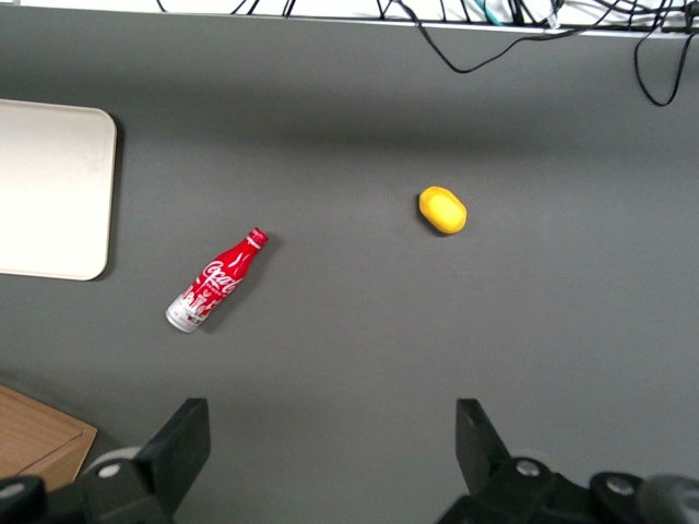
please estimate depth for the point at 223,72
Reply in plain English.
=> Looking through the camera, the point at 223,72 is about 0.660 metres away.
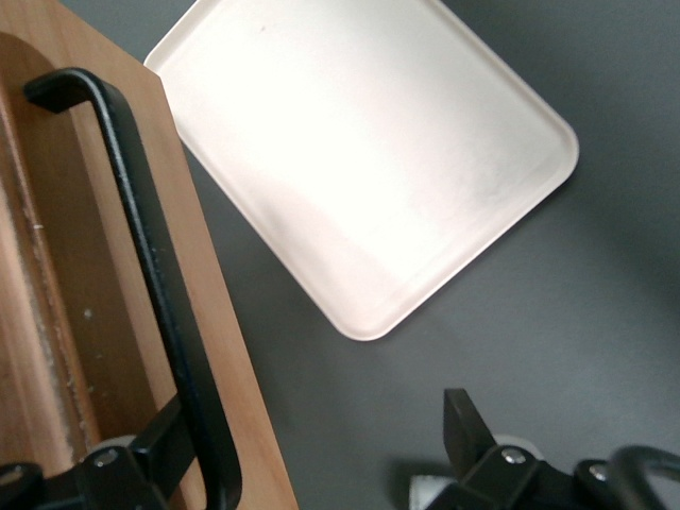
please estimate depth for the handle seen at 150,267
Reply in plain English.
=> Looking through the camera, the handle seen at 150,267 is about 0.128 metres away.
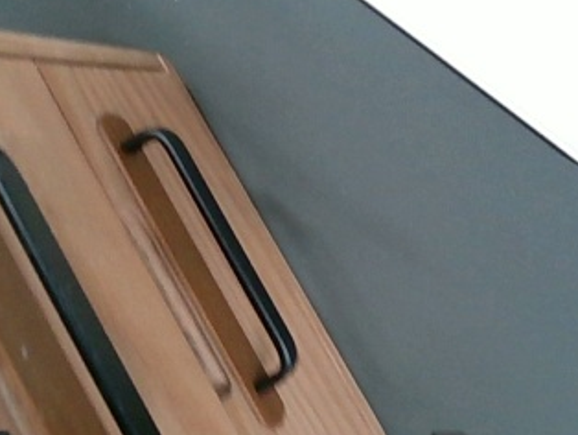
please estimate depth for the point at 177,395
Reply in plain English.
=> Looking through the camera, the point at 177,395 is about 0.350 metres away.
